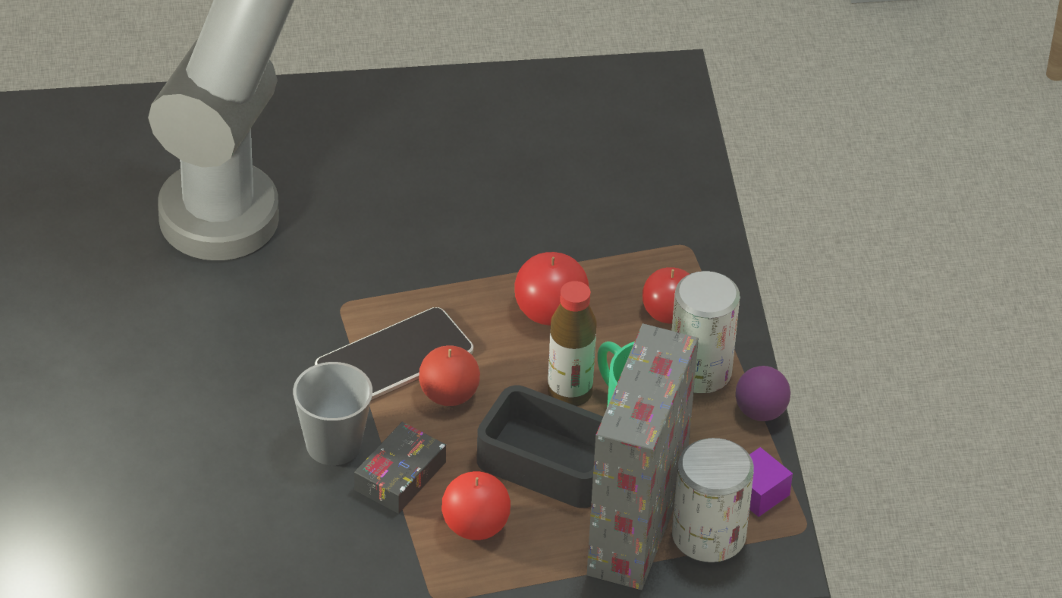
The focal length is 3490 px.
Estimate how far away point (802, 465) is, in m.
4.473
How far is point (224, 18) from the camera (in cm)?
349.9
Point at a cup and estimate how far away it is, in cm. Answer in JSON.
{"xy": [333, 410], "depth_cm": 355.2}
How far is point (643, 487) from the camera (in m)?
3.319
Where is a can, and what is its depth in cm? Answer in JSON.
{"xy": [710, 323], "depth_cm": 353.0}
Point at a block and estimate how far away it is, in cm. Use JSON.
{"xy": [768, 482], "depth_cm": 348.6}
